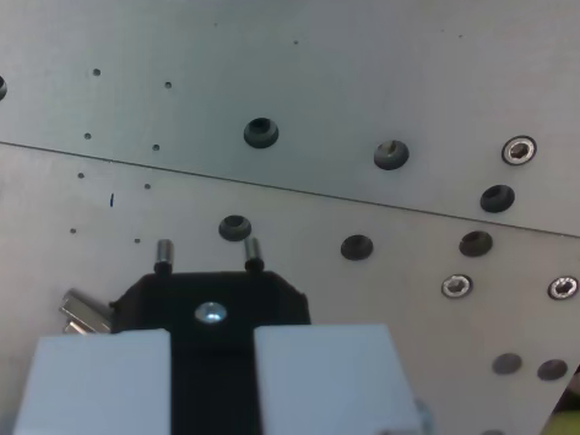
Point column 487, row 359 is 0 inches above the tabletop.
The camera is 14 inches above the tabletop.
